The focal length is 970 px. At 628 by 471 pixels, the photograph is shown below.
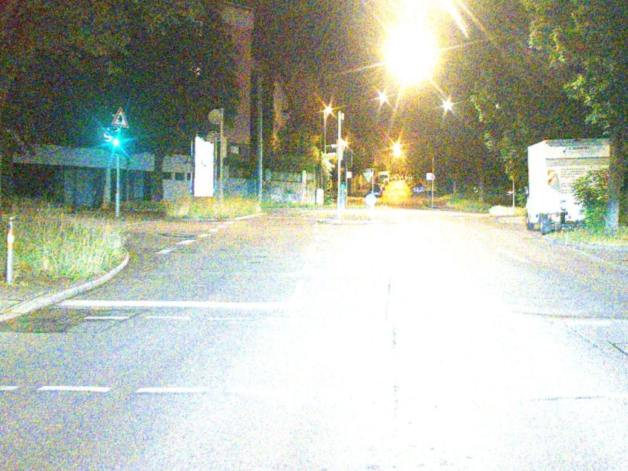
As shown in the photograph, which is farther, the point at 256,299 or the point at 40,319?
the point at 256,299

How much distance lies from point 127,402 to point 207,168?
51.1m

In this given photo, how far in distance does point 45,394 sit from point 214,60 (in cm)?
4446

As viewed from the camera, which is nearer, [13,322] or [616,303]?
[13,322]

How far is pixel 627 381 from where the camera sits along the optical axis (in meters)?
7.75

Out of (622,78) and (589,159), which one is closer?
(622,78)

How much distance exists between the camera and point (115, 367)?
858 cm

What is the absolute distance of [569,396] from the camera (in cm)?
724

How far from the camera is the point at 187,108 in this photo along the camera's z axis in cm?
4863

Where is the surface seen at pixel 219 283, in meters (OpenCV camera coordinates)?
(-1.46, 0.71, 15.54)

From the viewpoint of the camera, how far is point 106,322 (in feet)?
37.5

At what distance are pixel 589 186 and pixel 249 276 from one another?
56.5 ft

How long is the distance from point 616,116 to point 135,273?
594 inches

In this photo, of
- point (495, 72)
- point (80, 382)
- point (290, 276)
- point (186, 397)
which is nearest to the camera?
point (186, 397)

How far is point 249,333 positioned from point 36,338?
6.99ft

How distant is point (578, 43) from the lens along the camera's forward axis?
86.6 ft

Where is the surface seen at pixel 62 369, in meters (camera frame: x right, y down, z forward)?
(-2.08, 1.05, 8.49)

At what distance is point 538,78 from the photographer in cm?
4175

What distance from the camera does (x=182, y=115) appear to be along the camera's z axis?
4870cm

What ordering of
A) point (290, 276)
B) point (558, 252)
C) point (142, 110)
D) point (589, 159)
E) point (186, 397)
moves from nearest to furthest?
point (186, 397), point (290, 276), point (558, 252), point (589, 159), point (142, 110)

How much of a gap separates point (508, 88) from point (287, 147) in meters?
35.5

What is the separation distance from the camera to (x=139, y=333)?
34.4 feet

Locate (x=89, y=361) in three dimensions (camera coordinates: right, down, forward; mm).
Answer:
(-1963, 1046, 8925)
